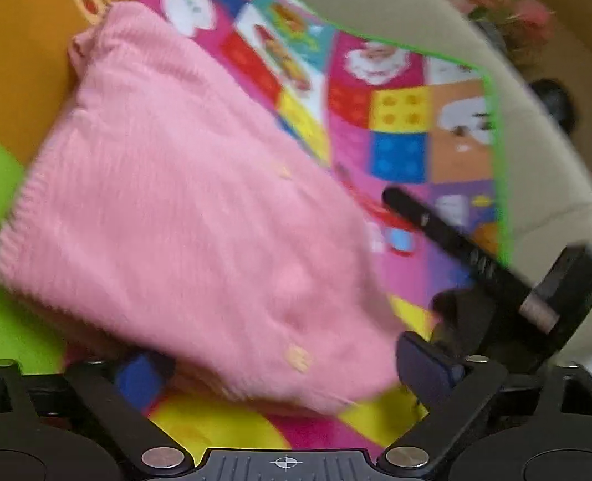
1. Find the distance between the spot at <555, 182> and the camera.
50.0cm
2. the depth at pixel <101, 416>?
6.9cm
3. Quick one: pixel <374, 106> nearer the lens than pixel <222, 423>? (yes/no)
no
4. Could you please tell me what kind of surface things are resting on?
A colourful patterned mat
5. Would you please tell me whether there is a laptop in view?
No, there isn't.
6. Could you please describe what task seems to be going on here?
The gripper seems to be handling or folding a piece of fabric.
